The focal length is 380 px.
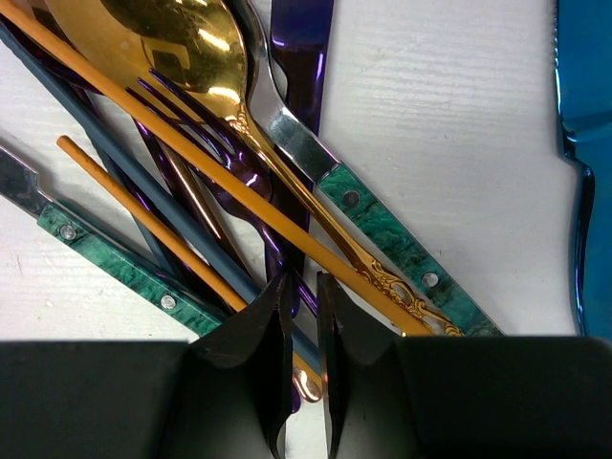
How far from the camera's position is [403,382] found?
33 millimetres

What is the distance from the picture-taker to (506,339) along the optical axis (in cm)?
3.3

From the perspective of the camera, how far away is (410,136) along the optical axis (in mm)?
133

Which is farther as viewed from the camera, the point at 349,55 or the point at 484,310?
the point at 484,310

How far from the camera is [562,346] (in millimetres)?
33

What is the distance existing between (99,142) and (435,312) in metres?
0.14

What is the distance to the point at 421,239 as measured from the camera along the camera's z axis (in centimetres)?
14.8

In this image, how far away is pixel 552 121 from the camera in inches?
5.12

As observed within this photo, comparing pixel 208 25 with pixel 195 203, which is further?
pixel 195 203

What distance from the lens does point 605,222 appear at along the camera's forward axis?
139 mm

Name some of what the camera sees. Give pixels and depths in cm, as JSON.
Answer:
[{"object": "gold spoon", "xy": [172, 38], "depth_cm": 11.8}, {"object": "blue knife", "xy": [583, 144], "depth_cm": 12.9}, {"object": "thin purple handle", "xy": [273, 244], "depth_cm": 14.6}]

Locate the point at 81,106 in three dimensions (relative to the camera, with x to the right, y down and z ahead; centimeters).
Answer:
(-7.6, -4.2, 12.8)

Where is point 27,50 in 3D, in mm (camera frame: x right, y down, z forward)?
(-89, -58, 121)

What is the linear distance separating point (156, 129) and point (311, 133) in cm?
5.1

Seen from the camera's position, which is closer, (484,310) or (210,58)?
(210,58)

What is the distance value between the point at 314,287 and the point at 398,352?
12.1 cm

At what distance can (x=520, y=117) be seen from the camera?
0.13 meters

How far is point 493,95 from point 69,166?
0.16 meters
